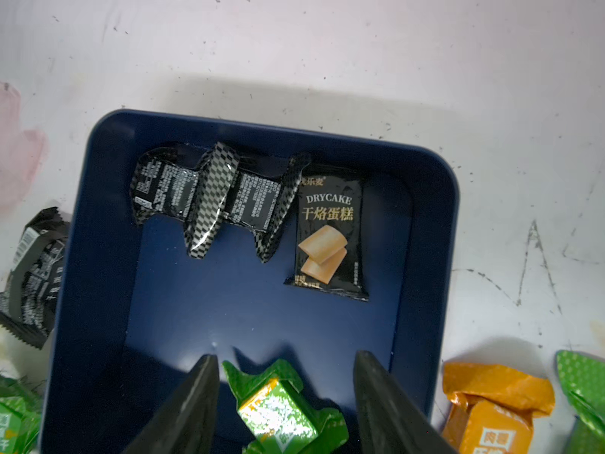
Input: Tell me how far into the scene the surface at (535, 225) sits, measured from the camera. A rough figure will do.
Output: Estimated at 7 inches.
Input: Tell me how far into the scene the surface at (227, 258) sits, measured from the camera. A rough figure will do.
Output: Estimated at 7 inches.
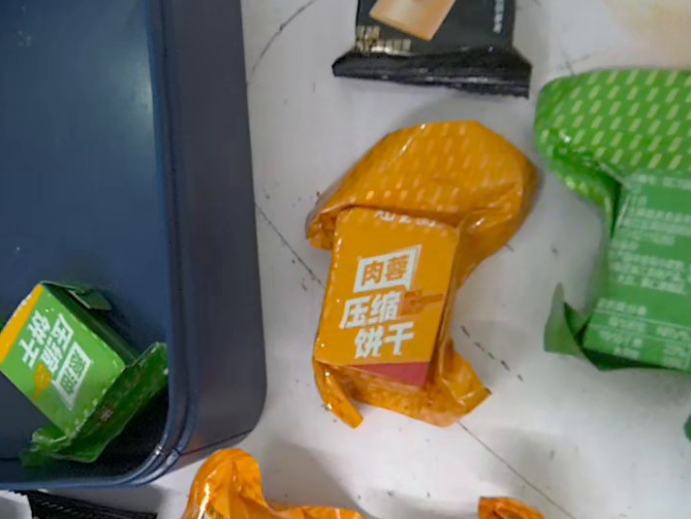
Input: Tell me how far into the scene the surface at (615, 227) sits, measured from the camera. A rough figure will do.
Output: Estimated at 7 inches.
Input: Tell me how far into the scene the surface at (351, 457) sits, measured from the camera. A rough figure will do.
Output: Estimated at 8 inches.
